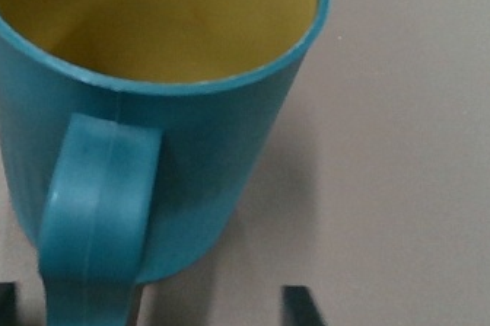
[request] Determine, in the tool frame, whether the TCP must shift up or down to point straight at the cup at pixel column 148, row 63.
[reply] It's up in the gripper's frame.
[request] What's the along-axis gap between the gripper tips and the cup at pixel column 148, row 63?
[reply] Still 4.5 centimetres.
